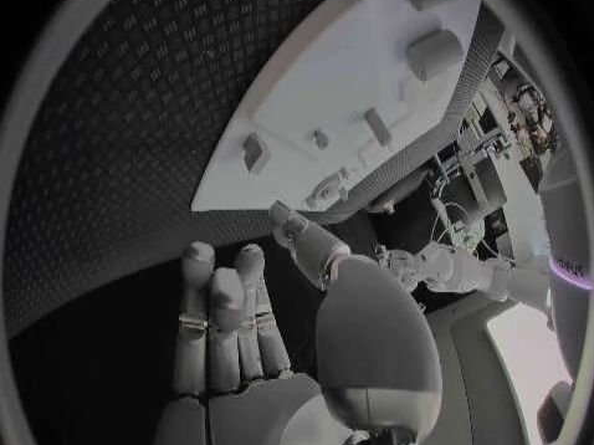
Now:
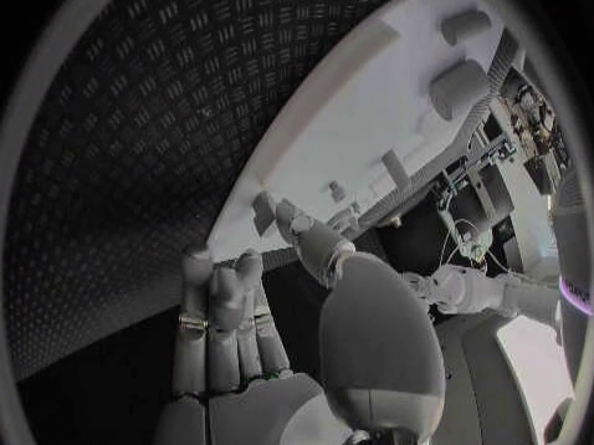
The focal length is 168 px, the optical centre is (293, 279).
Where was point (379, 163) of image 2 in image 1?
[363, 120]
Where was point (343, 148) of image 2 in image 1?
[324, 96]
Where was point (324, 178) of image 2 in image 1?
[309, 125]
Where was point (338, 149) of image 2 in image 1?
[320, 96]
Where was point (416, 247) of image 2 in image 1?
[409, 235]
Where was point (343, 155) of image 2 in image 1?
[325, 104]
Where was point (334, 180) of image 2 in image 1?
[318, 128]
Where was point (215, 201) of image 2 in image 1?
[209, 140]
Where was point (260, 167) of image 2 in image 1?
[250, 105]
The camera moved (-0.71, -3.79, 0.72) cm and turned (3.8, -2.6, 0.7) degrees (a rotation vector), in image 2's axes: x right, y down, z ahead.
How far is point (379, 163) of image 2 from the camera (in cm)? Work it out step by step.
Match in image 1: (363, 120)
Lens distortion: too large to triangulate
Depth ≈ 15.5 cm
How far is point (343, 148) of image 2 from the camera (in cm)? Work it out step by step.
Match in image 1: (324, 96)
Lens distortion: too large to triangulate
Depth ≈ 10.5 cm
